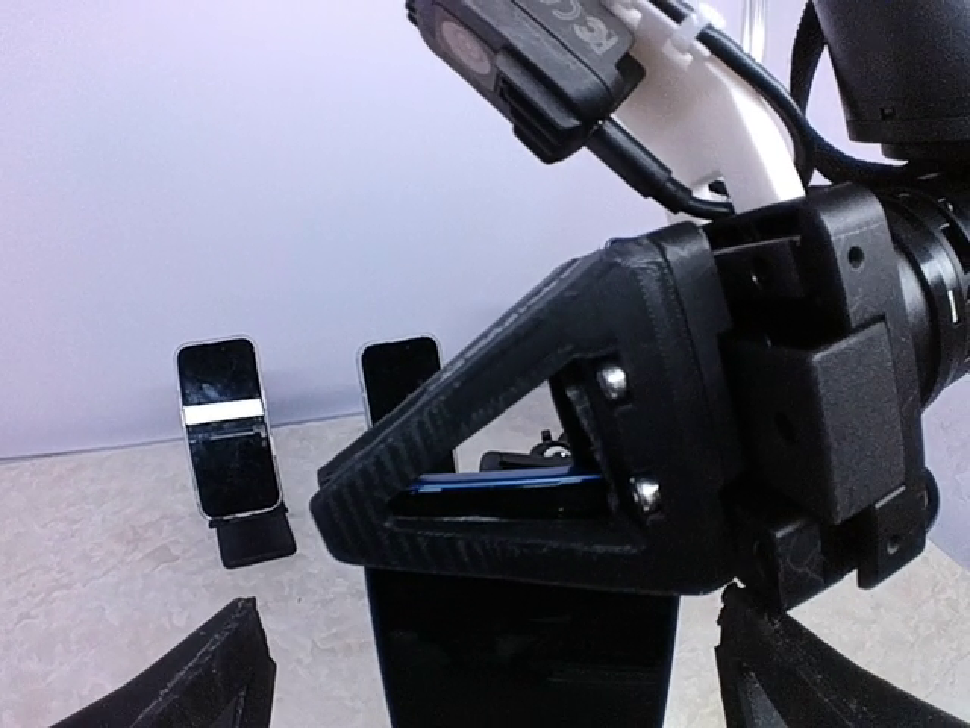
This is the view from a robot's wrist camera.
Depth-wise, along the approach, the dark phone at (x=220, y=387) lies in front of the fingers by 30.1 cm.
The lateral move that lines the hand up with the dark phone at (x=220, y=387) is 22.3 cm left.
